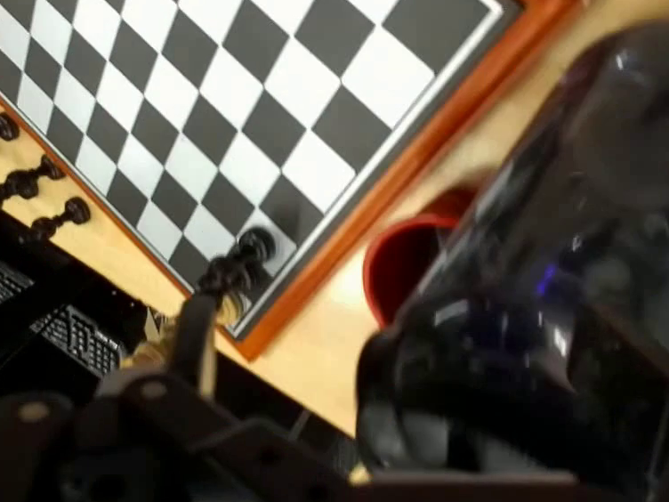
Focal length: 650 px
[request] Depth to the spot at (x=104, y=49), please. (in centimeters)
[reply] 45.6
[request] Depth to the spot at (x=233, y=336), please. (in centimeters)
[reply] 52.1
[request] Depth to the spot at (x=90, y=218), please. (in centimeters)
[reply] 59.6
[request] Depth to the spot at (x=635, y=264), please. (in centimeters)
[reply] 19.4
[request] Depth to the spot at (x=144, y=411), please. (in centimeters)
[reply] 10.5
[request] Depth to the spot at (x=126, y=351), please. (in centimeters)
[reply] 113.2
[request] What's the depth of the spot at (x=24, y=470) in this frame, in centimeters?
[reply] 8.8
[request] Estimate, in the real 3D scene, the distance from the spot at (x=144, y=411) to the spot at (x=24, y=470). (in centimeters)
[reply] 2.1
